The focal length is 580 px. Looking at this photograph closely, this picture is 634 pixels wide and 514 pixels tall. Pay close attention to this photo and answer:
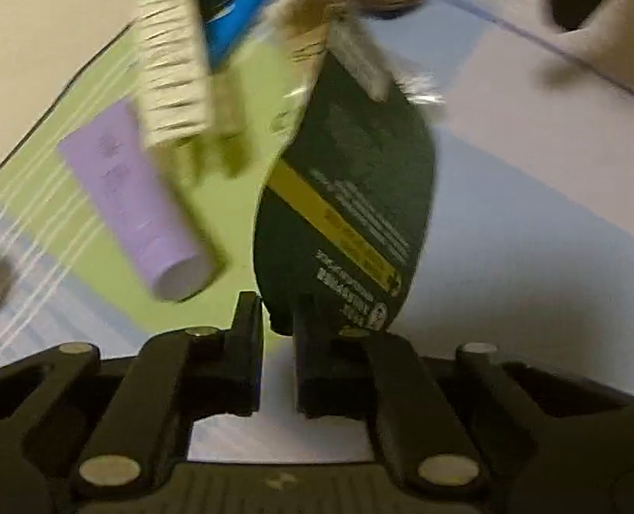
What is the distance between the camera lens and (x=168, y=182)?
0.25m

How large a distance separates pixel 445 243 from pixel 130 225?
12.7 cm

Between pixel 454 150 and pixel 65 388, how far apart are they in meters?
0.21

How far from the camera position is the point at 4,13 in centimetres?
30.4

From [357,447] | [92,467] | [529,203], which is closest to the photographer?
[92,467]

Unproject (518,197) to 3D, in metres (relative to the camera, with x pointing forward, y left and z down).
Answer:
(0.239, -0.087, -0.024)

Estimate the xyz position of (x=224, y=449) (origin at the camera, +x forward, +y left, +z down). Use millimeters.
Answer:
(213, 34, 75)

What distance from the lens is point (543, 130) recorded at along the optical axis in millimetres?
248

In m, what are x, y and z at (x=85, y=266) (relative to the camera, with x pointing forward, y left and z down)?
(0.243, 0.102, 0.006)

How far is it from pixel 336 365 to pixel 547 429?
4.3 centimetres

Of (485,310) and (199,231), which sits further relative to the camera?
(199,231)

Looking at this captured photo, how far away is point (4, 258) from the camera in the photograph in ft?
0.81

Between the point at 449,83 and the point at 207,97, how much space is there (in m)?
0.12

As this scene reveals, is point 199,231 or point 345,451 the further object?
point 199,231

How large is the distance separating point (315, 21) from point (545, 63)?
0.383ft

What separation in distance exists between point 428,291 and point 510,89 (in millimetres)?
107

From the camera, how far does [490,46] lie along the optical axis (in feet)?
0.87

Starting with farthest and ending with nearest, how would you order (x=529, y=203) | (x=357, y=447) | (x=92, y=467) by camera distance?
(x=529, y=203), (x=357, y=447), (x=92, y=467)

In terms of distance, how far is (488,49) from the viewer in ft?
0.87

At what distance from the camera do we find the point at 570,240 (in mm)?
230

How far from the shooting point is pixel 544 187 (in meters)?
0.24

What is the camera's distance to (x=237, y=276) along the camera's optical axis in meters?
0.24
